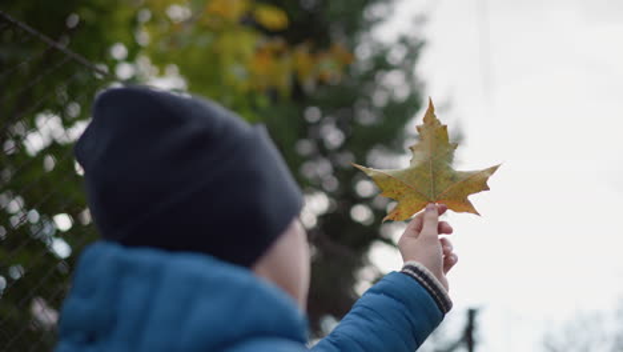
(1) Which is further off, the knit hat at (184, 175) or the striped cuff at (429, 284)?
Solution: the striped cuff
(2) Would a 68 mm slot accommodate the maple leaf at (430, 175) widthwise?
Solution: no
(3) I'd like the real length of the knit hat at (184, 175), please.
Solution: about 203 mm
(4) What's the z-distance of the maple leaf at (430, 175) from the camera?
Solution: about 1003 mm
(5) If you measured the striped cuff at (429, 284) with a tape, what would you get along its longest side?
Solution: about 72 mm
